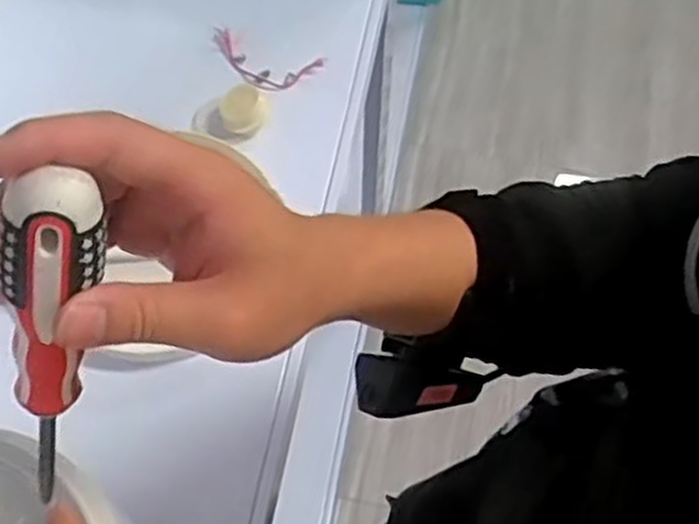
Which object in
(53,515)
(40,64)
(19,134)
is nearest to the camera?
(19,134)

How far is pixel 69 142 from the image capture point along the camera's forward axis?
0.272 m

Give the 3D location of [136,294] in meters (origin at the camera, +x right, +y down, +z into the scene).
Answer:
(-0.075, 0.012, 0.295)

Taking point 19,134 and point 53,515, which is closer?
point 19,134

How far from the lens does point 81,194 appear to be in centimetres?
27.3

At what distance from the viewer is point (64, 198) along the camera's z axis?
0.268m

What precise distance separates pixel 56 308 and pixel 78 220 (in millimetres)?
35

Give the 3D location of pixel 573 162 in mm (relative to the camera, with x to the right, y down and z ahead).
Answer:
(604, -270, 2237)

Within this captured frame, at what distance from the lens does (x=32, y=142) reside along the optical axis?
267mm

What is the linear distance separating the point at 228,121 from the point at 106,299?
49.6cm

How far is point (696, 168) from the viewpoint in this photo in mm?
454

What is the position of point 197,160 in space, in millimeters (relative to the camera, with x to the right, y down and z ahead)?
(-55, -36, 299)

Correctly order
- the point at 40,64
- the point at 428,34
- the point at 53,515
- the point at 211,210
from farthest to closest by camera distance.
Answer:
the point at 428,34 → the point at 40,64 → the point at 53,515 → the point at 211,210

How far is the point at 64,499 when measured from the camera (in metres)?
0.418

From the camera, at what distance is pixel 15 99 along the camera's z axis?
859 mm

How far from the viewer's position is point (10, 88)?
85.8 centimetres

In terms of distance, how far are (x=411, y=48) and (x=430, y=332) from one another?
5.052 ft

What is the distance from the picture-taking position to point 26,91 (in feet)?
2.859

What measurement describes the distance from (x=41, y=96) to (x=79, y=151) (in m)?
0.670

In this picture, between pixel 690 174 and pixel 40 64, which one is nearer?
pixel 690 174

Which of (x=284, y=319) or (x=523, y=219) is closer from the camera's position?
(x=284, y=319)

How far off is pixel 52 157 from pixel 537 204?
259 mm

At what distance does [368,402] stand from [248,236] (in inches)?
6.06
